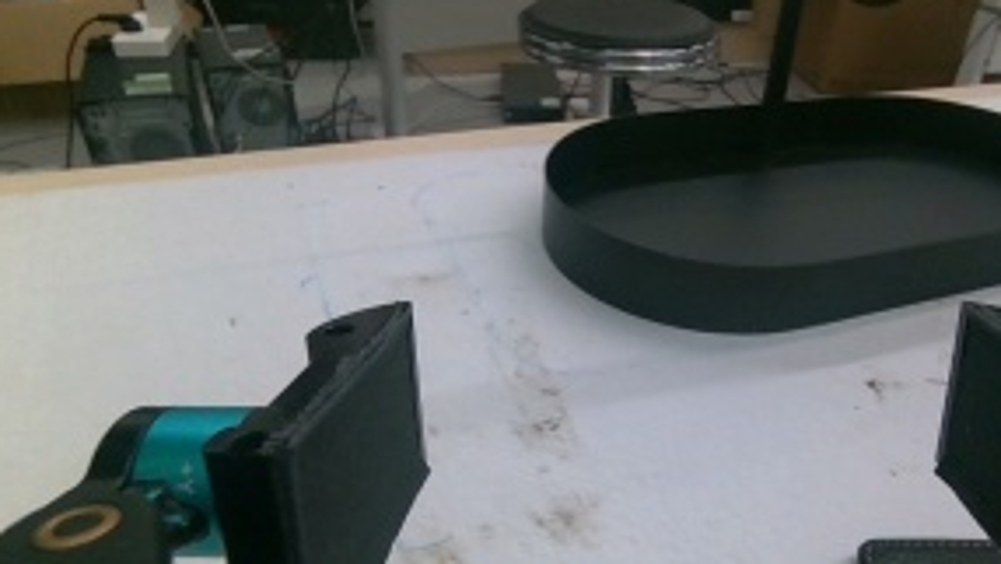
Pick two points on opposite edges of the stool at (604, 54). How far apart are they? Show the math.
Actual span ≈ 28.6 cm
Endpoints: (530, 54), (715, 54)
Span in pixels = 715 - 530 = 185 px
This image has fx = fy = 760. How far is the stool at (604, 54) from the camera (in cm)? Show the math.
Distance from the camera = focal length * actual span / span in pixels = 760 * 28.6 / 185 = 117.5 cm
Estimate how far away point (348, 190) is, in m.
0.370
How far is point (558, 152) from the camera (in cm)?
35.2
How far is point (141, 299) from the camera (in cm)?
28.5
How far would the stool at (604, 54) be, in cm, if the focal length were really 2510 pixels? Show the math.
Distance from the camera = focal length * actual span / span in pixels = 2510 * 28.6 / 185 = 388.0 cm
